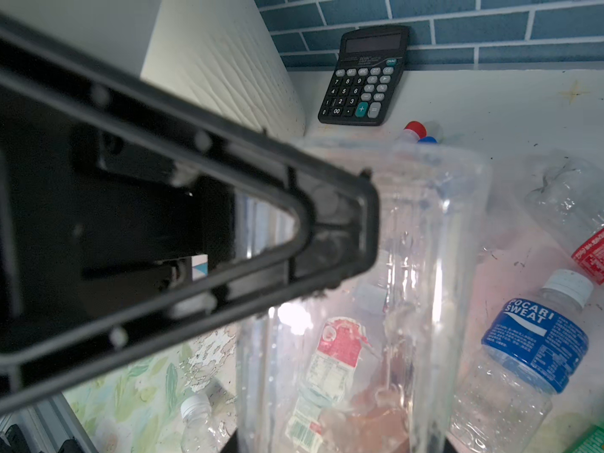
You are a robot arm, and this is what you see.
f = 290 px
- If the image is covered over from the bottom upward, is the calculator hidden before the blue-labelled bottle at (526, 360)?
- no
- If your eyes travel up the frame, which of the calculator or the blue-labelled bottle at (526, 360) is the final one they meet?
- the calculator
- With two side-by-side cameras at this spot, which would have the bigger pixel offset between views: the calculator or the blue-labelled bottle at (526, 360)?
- the blue-labelled bottle
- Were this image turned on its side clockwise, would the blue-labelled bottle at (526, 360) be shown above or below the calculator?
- below
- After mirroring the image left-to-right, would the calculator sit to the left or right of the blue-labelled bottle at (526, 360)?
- right
